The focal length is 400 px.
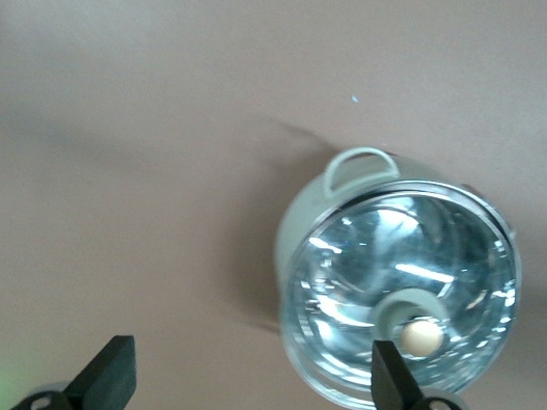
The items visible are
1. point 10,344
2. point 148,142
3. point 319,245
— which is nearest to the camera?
point 319,245

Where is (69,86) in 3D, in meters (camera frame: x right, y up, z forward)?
(-0.236, 0.137, 0.465)

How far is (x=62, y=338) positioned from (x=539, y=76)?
70.3 centimetres

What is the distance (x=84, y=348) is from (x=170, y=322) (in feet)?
0.426

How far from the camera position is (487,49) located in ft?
1.518

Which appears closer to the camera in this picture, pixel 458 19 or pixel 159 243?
pixel 458 19

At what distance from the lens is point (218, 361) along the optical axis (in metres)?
0.572

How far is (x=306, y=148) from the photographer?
491 mm

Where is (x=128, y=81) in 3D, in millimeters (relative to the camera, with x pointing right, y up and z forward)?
(-168, 143, 466)

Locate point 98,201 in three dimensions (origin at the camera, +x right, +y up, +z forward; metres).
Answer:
(-0.219, 0.004, 0.505)

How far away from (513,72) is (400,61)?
0.138 m

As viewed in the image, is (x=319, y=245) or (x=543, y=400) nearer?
(x=319, y=245)

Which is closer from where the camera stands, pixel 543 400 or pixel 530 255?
pixel 530 255

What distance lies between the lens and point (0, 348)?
0.560 m

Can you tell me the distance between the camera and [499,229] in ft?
1.286

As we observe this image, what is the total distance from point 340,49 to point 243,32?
0.369ft

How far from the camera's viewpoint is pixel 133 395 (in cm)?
58.6

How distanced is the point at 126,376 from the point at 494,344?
16.82 inches

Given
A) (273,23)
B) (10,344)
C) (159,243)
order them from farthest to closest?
1. (10,344)
2. (159,243)
3. (273,23)

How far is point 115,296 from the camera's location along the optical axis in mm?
541

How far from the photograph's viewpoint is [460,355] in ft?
1.435

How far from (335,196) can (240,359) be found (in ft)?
1.035

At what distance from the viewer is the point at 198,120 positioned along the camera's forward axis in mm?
479
